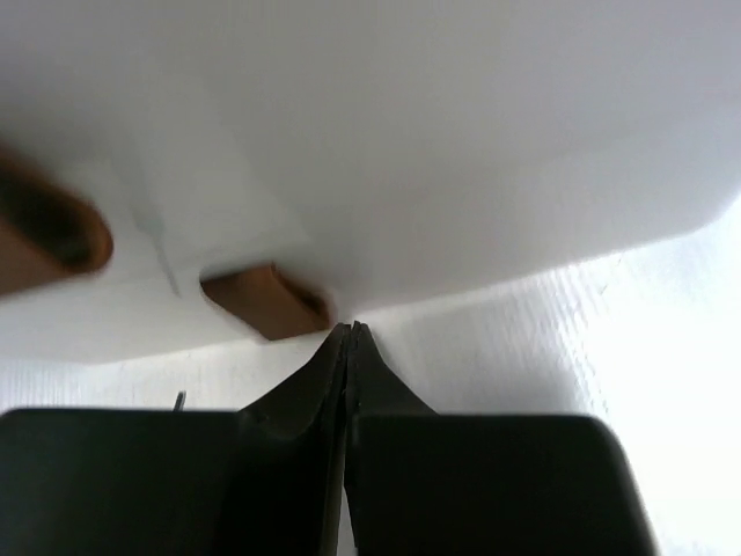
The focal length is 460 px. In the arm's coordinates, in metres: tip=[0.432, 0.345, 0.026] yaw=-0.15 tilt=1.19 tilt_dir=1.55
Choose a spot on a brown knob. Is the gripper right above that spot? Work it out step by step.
Brown knob: pixel (268, 301)
Going straight down, the gripper lands at: (351, 335)
Gap right in the image ≈ -0.008 m
Gap up in the image ≈ 0.003 m
Image right, in the arm's axes = (cos(yaw), sin(yaw)) = (cos(-0.15), sin(-0.15)) = (0.989, -0.149)
Image up, in the arm's axes = (-sin(yaw), cos(yaw)) = (0.149, 0.989)
Move = gap right × image right + gap up × image up = -0.008 × (0.989, -0.149) + 0.003 × (0.149, 0.989) = (-0.007, 0.004) m
Goal = tip + move = (0.432, 0.345) + (-0.007, 0.004) = (0.425, 0.349) m
Length of the move = √((-0.007)² + 0.004²) = 0.008 m
Lined up (within 0.02 m)? 0.008 < 0.02, so yes
